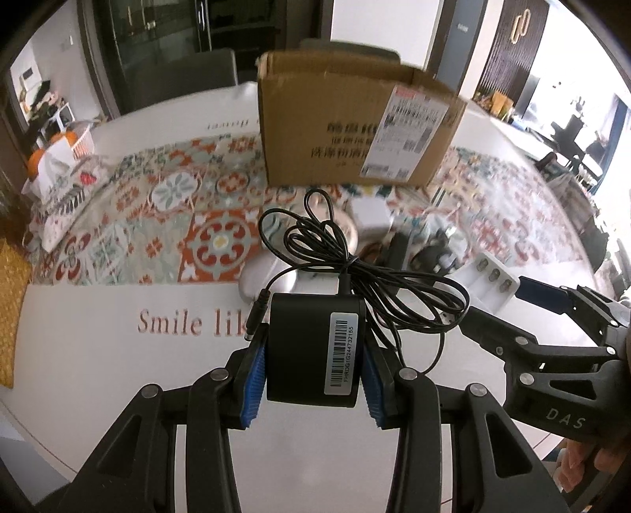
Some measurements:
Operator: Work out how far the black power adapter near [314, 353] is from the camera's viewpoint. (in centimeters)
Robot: Approx. 10 cm.
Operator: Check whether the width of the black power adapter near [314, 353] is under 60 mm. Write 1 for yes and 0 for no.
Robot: 1
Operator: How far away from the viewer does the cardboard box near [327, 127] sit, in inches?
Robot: Approx. 9 in.
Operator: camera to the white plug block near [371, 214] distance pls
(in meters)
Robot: Approx. 0.25 m.
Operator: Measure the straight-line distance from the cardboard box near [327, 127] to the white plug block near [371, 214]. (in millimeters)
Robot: Approx. 106 mm.
